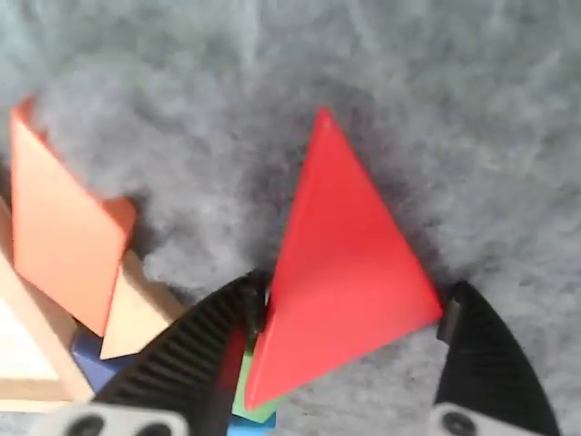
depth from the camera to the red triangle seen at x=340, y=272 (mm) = 103
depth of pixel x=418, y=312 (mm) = 111
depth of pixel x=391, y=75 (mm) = 77
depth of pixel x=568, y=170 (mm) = 87
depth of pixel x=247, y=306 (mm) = 107
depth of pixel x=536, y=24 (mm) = 70
